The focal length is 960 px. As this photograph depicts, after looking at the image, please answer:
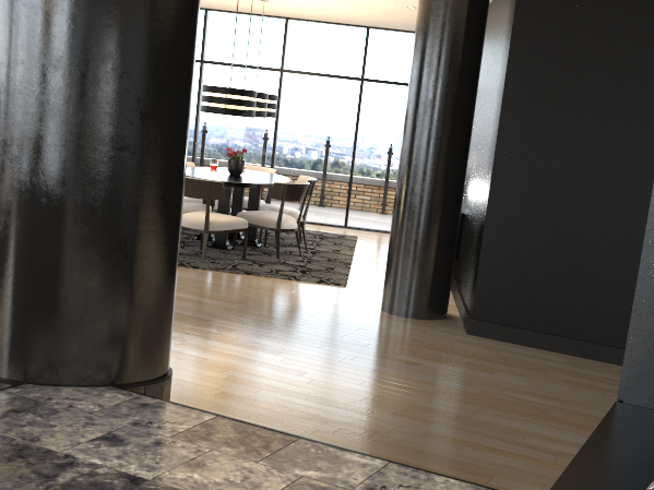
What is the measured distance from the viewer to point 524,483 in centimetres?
434

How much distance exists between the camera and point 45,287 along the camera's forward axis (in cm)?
424

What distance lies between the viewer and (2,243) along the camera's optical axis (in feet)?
13.9

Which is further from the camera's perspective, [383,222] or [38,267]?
[383,222]

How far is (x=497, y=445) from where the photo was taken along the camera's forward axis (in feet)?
15.9

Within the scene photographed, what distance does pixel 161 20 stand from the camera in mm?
4236

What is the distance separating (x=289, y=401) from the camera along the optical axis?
5.20m

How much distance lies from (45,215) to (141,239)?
0.43m

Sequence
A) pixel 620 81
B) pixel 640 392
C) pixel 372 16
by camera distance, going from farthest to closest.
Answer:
pixel 372 16 → pixel 620 81 → pixel 640 392

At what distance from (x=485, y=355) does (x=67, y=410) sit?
3.54 m

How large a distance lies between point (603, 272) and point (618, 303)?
0.25m

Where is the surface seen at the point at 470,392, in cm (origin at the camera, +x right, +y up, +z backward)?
(86, -89, -577)

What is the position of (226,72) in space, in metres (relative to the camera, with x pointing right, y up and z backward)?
(-1.37, 2.35, -13.27)

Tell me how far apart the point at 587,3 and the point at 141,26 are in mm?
3817

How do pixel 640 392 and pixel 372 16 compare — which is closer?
pixel 640 392

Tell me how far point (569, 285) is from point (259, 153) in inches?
278

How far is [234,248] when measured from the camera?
10148 mm

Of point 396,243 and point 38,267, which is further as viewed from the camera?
point 396,243

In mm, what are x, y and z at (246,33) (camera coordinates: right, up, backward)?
(-1091, 2861, -13188)

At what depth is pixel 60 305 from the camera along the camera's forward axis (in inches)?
168

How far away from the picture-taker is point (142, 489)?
3.28 meters

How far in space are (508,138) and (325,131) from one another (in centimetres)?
631

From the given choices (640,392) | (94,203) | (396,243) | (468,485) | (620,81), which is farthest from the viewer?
(396,243)
